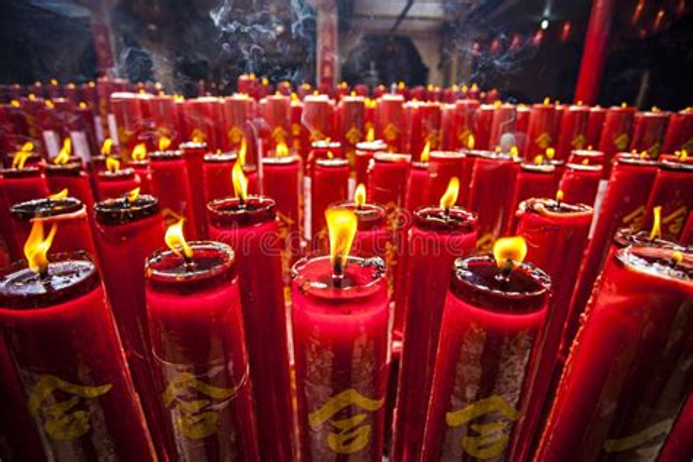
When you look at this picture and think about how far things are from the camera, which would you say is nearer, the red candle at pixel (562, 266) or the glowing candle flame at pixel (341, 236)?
The glowing candle flame
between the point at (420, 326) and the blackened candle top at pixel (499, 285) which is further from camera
The point at (420, 326)
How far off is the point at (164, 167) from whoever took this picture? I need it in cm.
74.5 centimetres
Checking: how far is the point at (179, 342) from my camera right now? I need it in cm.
36.0 centimetres
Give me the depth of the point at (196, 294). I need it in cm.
35.3 centimetres
